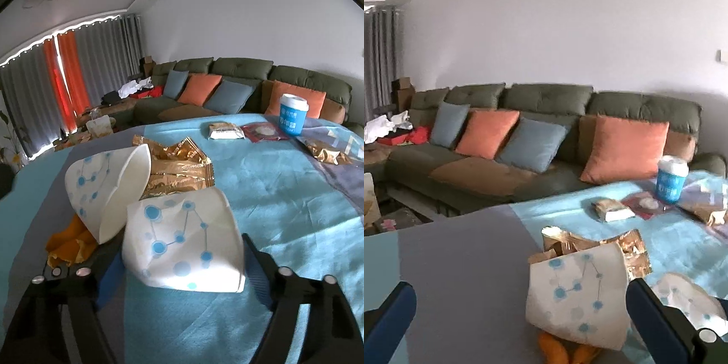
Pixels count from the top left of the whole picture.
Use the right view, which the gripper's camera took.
Distance of the sofa at (566,155) from the lens?
1. 458 cm
2. 166 cm
3. 233 cm
4. 327 cm
2
Say whether the spot at (478,187) sits closer to the lens than the cup at (577,298) does.
1. Yes
2. No
2
How far into the scene is the spot at (470,103), counting from the camera?
1. 213 cm
2. 97 cm
1
What is the distance between the camera and the spot at (652,60)?
1. 154 cm
2. 80 cm
1
At what distance from the camera does the spot at (486,17) appear?
1. 218 cm
2. 1801 cm
3. 891 cm
4. 440 cm
1
Is the spot at (676,67) out past 350 cm from the camera?
1. Yes
2. No
2
